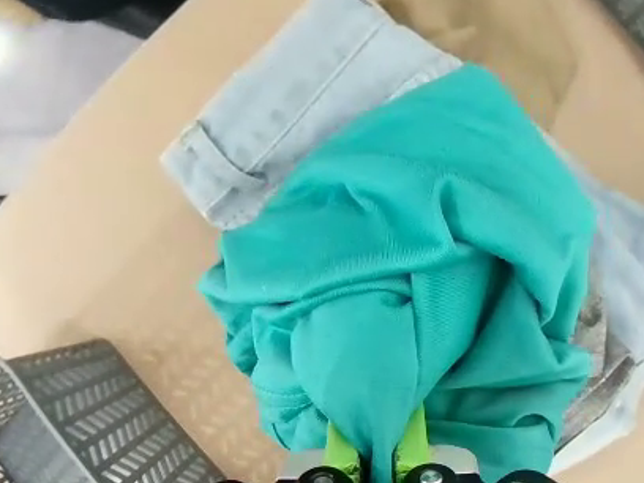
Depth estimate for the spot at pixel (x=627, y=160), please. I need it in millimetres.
357 millimetres
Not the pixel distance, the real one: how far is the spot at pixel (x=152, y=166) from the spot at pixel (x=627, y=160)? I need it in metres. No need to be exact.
0.34 metres
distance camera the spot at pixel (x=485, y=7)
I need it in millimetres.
352 millimetres
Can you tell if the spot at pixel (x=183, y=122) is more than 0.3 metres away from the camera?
Yes
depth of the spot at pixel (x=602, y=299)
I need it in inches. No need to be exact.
13 inches
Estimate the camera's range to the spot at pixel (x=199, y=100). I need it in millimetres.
395 millimetres
